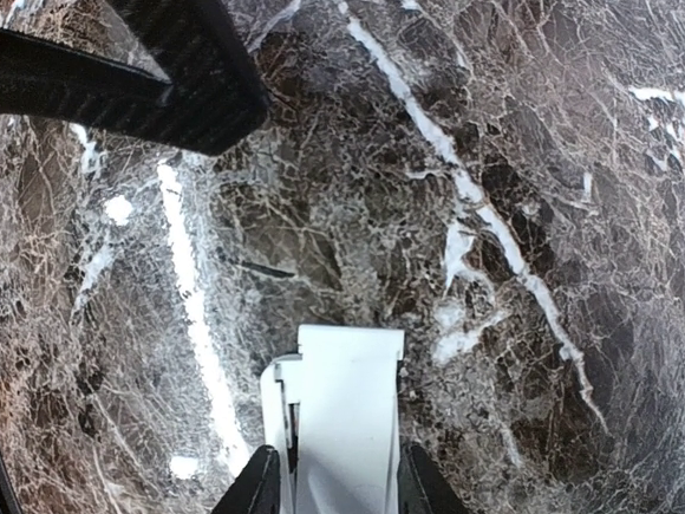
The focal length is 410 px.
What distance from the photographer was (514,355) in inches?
4.65

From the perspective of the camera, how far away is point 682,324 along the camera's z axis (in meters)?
0.116

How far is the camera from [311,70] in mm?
131

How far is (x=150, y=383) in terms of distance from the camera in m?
0.121

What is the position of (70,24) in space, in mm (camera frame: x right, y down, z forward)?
(-129, -111, 140)

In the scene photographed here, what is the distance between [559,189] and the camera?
123 mm

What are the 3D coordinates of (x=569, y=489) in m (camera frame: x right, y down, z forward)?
(0.081, 0.082, 0.112)

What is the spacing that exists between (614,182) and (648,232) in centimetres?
2.3

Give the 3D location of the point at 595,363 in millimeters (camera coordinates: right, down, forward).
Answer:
(86, 36, 116)

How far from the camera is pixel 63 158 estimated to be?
132 mm

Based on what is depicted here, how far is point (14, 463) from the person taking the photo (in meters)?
0.119

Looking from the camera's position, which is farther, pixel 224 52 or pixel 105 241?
pixel 105 241

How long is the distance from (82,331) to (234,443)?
6.8 centimetres

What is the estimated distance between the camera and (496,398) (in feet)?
0.383

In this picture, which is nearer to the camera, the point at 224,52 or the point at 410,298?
the point at 224,52

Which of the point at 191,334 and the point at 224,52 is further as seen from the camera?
the point at 191,334

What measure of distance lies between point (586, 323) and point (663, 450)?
69 mm

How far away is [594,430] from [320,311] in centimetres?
10.5

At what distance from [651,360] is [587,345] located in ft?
0.104

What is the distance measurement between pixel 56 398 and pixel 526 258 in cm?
17.7

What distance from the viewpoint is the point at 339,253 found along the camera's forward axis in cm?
12.4
